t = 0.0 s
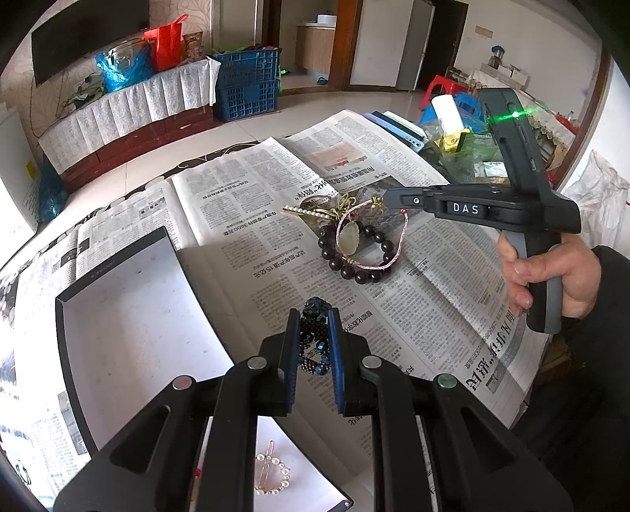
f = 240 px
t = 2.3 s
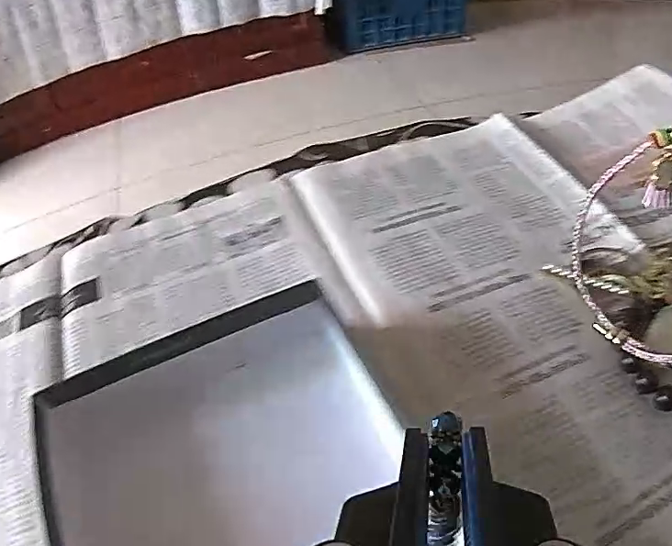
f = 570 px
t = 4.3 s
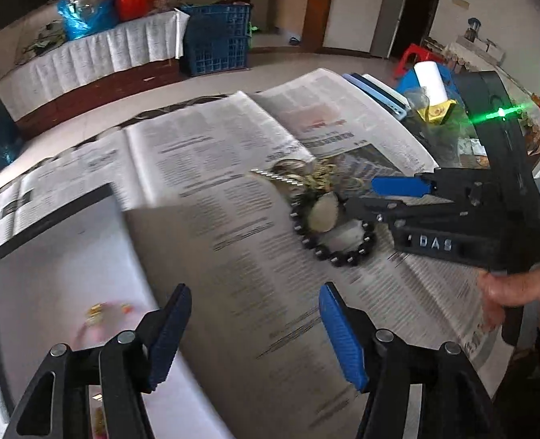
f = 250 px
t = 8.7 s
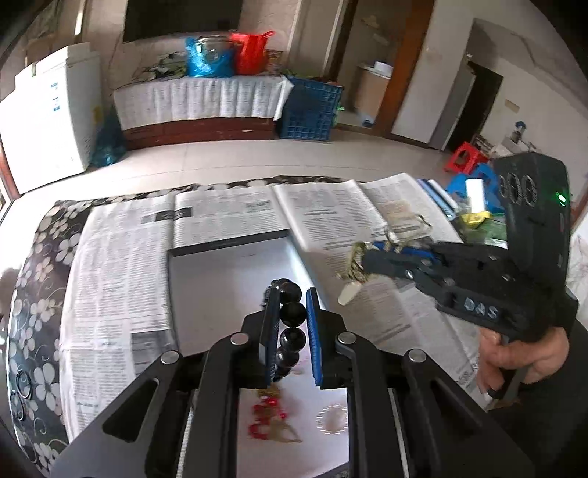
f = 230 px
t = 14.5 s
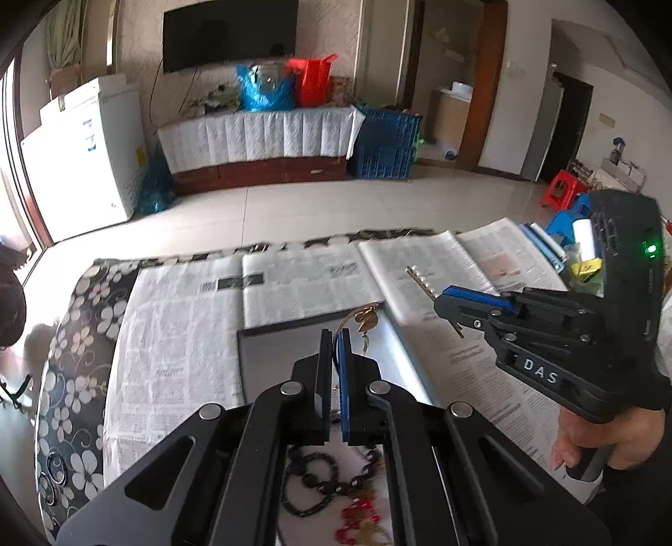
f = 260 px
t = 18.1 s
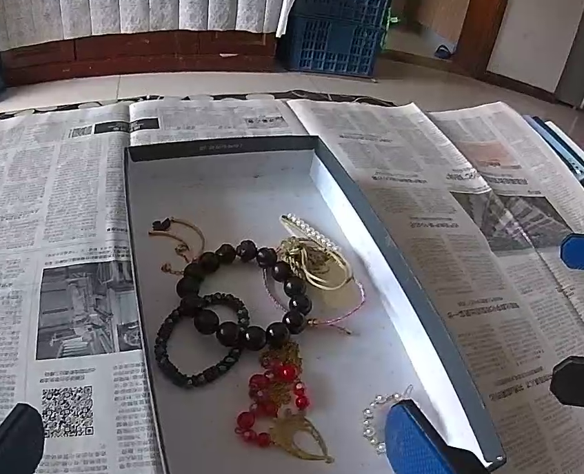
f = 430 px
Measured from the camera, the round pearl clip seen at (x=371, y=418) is 22.7 centimetres away.
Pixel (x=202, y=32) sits 151.6 centimetres from the camera.
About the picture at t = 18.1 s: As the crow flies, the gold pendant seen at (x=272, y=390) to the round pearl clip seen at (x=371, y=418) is 6.1 centimetres.
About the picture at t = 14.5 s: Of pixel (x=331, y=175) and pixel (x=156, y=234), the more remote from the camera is pixel (x=331, y=175).
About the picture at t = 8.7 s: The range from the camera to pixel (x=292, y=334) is 11.5 centimetres.
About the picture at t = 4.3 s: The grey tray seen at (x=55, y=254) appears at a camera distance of 17.2 centimetres.
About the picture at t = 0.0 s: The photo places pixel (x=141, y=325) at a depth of 19.0 centimetres.
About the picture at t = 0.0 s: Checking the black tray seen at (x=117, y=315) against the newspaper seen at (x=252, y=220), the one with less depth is the black tray.
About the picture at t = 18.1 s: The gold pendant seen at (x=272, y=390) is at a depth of 22.7 centimetres.
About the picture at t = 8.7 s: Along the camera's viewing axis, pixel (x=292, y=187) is 44.5 centimetres out.
